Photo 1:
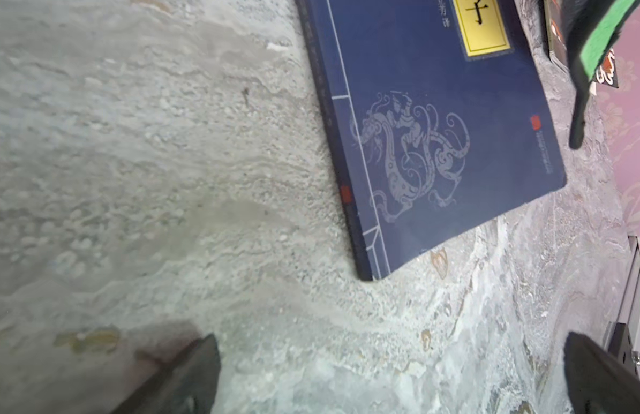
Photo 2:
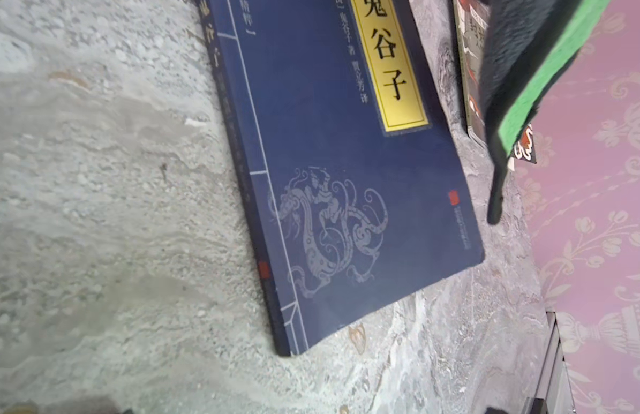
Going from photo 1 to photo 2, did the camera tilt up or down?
up
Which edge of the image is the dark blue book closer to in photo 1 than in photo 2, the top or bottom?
top
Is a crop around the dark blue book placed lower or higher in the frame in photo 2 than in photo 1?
lower
